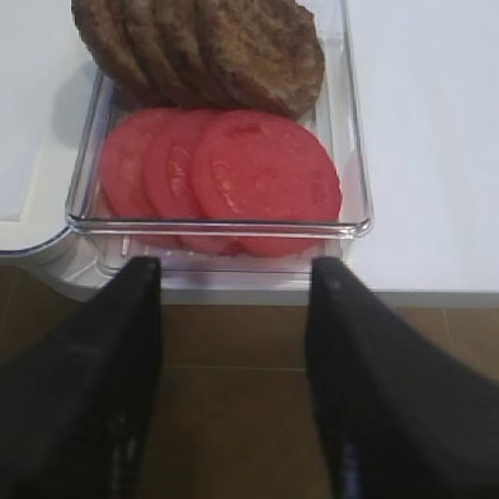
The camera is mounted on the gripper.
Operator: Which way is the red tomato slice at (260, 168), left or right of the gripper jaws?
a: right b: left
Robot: a: right
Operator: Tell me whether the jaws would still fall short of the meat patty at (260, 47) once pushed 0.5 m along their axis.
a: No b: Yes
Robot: a: No
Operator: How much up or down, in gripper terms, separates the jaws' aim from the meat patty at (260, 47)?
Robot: up by 0.008 m
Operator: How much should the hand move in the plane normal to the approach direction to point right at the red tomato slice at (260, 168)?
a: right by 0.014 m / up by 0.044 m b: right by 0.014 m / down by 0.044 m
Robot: b: right by 0.014 m / down by 0.044 m
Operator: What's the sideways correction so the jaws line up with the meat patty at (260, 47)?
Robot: right by 0.015 m
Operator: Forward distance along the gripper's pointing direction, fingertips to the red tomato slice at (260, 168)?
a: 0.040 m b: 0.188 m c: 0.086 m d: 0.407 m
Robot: b: 0.188 m
